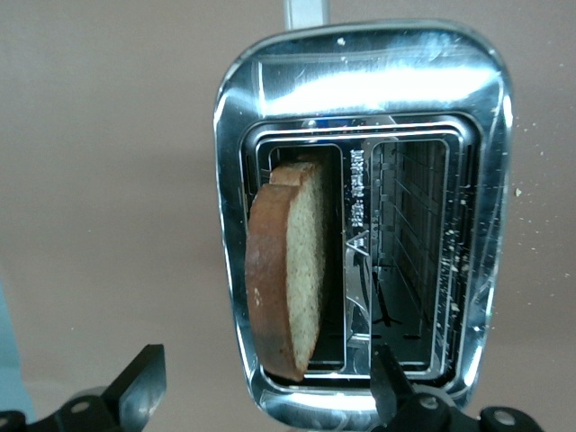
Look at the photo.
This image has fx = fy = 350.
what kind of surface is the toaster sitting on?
a plain beige-brown surface

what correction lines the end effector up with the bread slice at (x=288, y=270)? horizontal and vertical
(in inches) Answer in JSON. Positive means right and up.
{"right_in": 0.4, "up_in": 1.7}

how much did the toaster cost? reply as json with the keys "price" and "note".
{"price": null, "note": "can't tell the price from the photo"}

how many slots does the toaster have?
the toaster has two slots.

